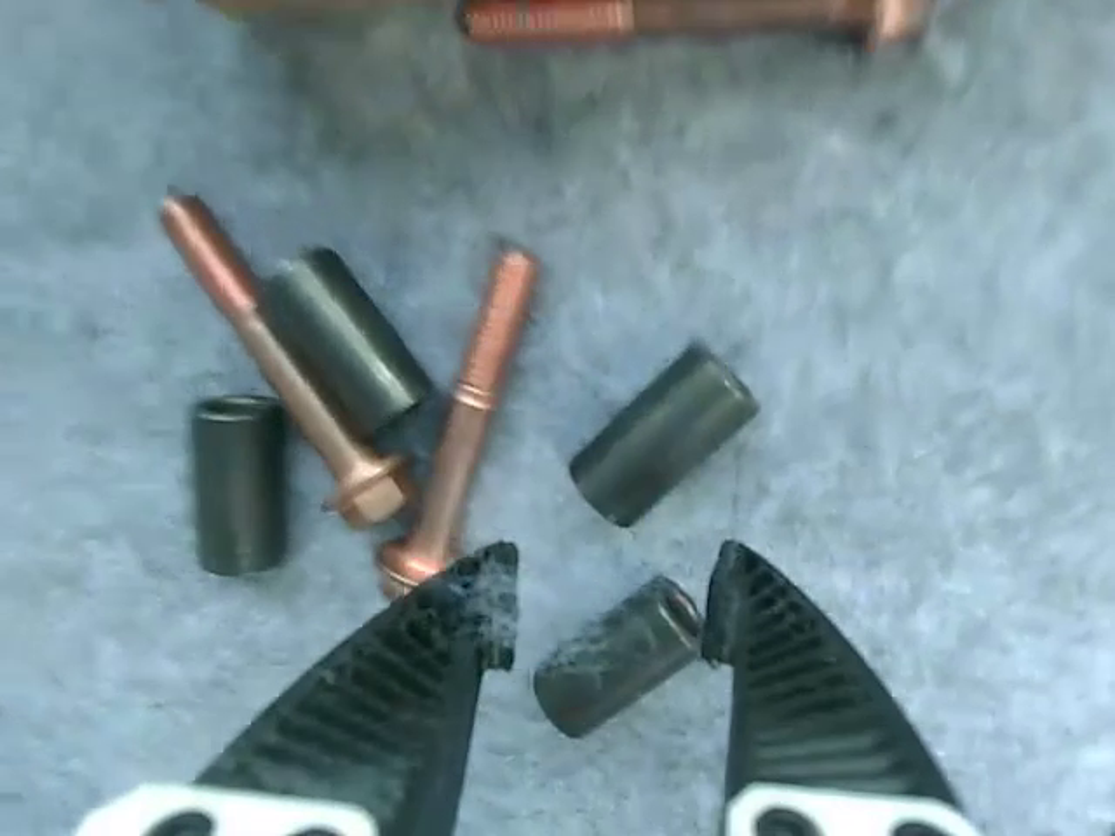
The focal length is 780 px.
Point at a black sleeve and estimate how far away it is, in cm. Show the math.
Location: (617, 653)
Edge pixels: (542, 707), (695, 606)
Apparent span = sqrt((695 - 542)^2 + (707 - 606)^2) = 183 px
Real span: about 3.7 cm
Distance from the camera = focal length * real span / apparent span = 780 * 3.7 / 183 = 15.8 cm
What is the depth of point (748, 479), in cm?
15.5
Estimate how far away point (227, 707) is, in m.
0.187
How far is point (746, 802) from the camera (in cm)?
7.4
